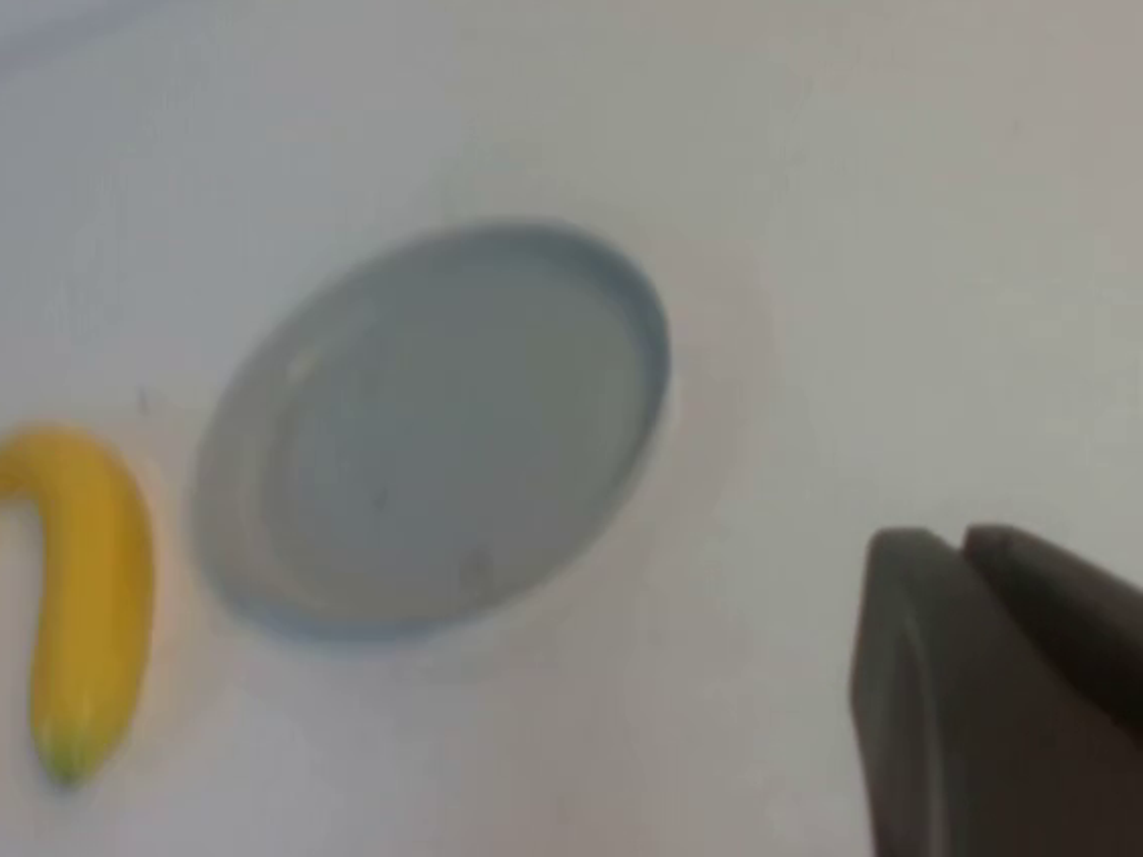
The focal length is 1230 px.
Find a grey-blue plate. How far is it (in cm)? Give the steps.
Position in the image: (433, 435)
Edges: (201, 549), (664, 318)
Apparent size = √((664 − 201)² + (549 − 318)²) = 517 px
True size ≈ 20.0 cm
Distance = focal length × true size ÷ apparent size = 1230 × 20.0 ÷ 517 = 47.6 cm
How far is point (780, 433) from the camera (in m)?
0.41
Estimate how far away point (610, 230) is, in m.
0.51
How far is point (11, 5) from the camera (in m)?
0.79
